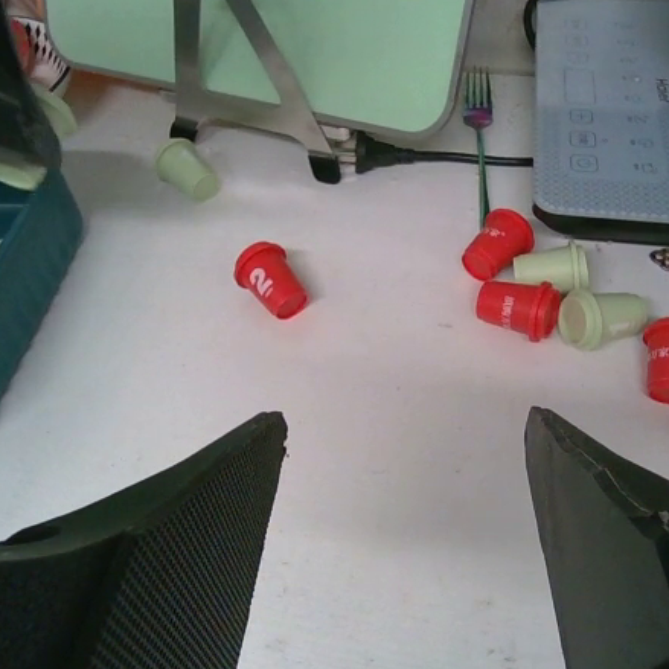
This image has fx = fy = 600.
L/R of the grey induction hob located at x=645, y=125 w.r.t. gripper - Right
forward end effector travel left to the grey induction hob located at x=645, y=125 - 298 mm
